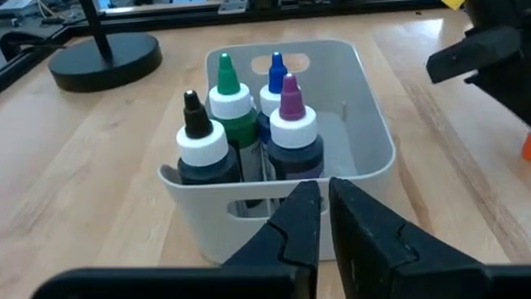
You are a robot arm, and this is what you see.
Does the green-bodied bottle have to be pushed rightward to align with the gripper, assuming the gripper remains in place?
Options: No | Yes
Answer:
Yes
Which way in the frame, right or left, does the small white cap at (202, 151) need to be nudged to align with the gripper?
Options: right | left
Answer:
right
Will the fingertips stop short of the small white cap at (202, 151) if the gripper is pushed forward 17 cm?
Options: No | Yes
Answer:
No
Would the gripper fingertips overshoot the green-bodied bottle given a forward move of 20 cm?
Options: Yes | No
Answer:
Yes
